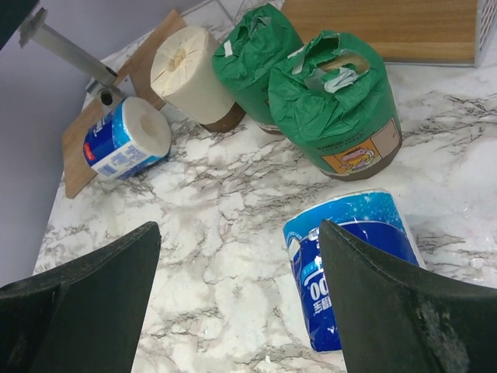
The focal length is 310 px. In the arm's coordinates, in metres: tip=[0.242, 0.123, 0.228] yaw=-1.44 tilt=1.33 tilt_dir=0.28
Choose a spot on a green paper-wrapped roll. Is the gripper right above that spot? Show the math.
Green paper-wrapped roll: pixel (265, 38)
Going straight down, the gripper lands at: (356, 276)
Error right in the picture ≈ -0.019 m
Error up in the picture ≈ 0.216 m
Picture right, in the arm's axes = (cos(yaw), sin(yaw)) = (cos(-1.44), sin(-1.44)) = (0.130, -0.991)
Picture up, in the arm's axes = (-sin(yaw), cos(yaw)) = (0.991, 0.130)
Move = error right × picture right + error up × picture up = -0.019 × (0.130, -0.991) + 0.216 × (0.991, 0.130) = (0.212, 0.047) m
Goal = tip + move = (0.242, 0.123) + (0.212, 0.047) = (0.454, 0.170) m
Distance to move = √(0.212² + 0.047²) = 0.217 m
Lined up (within 0.02 m)? 0.217 ≥ 0.02, so no
